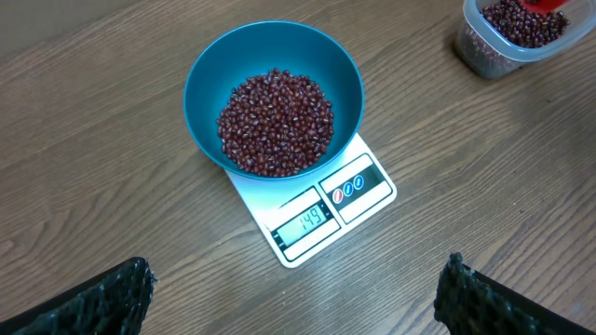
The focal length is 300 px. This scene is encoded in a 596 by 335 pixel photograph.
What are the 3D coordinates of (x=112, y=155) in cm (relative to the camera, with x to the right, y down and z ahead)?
(-23.0, -1.5, 36.8)

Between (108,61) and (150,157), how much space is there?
0.163 m

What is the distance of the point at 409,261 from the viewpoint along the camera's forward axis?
33.3 cm

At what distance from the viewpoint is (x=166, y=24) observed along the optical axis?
43.4cm

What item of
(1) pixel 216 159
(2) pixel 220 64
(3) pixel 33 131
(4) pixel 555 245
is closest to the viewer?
(1) pixel 216 159

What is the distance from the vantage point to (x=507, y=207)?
0.353m

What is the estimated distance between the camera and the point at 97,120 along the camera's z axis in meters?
0.384

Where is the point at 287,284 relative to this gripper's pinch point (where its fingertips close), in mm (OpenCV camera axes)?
(-13, 91, 228)

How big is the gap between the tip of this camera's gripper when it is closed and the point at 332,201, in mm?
242

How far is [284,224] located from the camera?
32.6cm

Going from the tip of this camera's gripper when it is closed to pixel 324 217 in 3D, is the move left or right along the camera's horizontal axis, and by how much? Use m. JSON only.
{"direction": "right", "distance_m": 0.028}

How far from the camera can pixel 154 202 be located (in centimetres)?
35.0

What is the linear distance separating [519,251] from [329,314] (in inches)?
8.89

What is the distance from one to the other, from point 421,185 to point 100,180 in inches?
15.08

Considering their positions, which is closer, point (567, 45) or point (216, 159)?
point (216, 159)

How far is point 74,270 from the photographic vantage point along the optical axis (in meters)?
0.325

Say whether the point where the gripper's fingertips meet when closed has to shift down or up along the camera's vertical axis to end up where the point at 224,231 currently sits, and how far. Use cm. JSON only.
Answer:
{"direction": "down", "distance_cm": 3.7}

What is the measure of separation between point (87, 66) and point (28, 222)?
0.214 m

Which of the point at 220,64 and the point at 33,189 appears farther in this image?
the point at 33,189

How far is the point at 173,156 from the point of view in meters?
0.369

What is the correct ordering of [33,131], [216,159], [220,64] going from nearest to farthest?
[216,159]
[220,64]
[33,131]

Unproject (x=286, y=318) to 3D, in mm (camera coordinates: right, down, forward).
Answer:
(-14, 156, 313)

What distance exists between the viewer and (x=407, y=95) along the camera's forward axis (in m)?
0.399

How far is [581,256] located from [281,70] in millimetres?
400

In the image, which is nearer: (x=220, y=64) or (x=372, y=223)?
(x=220, y=64)

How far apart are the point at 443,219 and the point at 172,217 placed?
0.311 metres

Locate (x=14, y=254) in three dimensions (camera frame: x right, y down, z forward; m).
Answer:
(-0.314, 0.095, 0.330)
